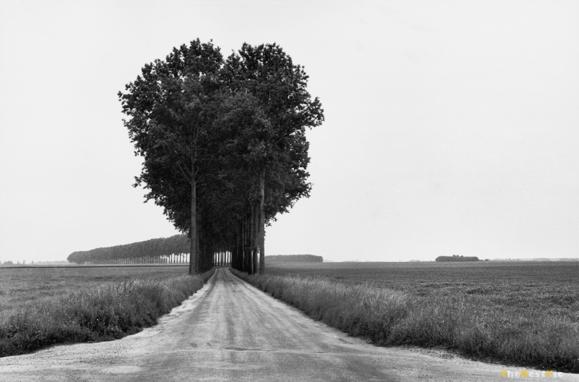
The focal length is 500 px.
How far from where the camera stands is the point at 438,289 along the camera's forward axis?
34938 mm

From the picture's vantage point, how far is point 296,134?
40000 mm

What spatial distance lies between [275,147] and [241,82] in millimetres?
6221

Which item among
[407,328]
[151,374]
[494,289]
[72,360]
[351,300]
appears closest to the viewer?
[151,374]

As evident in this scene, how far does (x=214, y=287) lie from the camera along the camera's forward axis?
36.3m

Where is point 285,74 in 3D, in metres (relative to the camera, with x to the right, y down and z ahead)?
(-0.30, -9.35, 39.66)

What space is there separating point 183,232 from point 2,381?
55.6m

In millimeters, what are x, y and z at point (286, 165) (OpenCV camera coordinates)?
(-262, -2098, 40844)

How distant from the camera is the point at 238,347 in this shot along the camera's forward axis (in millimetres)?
11016

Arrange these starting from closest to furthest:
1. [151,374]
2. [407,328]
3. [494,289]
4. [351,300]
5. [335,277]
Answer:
1. [151,374]
2. [407,328]
3. [351,300]
4. [494,289]
5. [335,277]

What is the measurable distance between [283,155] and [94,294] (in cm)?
2380

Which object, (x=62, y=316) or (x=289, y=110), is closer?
(x=62, y=316)

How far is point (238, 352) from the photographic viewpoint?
10.4 metres

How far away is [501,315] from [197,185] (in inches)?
1252

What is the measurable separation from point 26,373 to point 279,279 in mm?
22546

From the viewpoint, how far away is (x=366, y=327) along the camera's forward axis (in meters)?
14.4

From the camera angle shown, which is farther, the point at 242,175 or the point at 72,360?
the point at 242,175

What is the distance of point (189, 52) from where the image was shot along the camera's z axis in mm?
41219

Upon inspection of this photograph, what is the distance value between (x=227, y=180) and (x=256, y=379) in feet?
114

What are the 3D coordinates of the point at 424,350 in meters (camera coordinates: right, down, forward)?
(3.23, 3.83, 11.90)

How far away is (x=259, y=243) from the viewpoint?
132 feet

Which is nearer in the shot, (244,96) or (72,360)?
(72,360)

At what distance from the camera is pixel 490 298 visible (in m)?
27.0
